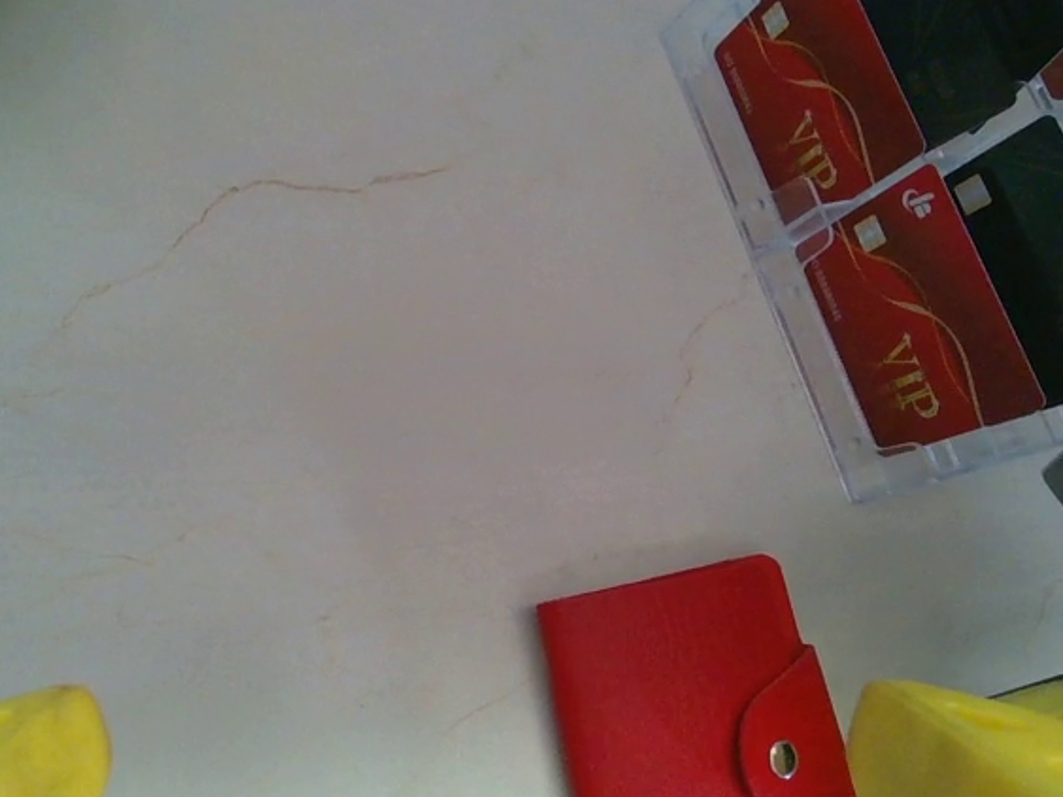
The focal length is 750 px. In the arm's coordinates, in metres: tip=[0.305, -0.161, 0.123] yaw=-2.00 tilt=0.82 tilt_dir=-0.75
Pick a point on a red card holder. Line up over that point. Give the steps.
Red card holder: pixel (686, 682)
Spot straight below the gripper: (339, 707)
Gap right in the picture ~ 0.093 m
Gap up in the picture ~ 0.006 m
Picture right, in the arm's axes = (cos(yaw), sin(yaw)) = (cos(-2.00), sin(-2.00)) = (-0.416, -0.909)
Picture up, in the arm's axes = (-sin(yaw), cos(yaw)) = (0.909, -0.416)
Move = gap right * picture right + gap up * picture up = 0.093 * (-0.416, -0.909) + 0.006 * (0.909, -0.416) = (-0.033, -0.087) m
Goal = tip + move = (0.305, -0.161) + (-0.033, -0.087) = (0.272, -0.248) m
Distance to move = sqrt((-0.033)**2 + (-0.087)**2) = 0.093 m
Lined up before the move (within 0.02 m)? 0.093 >= 0.02, so no
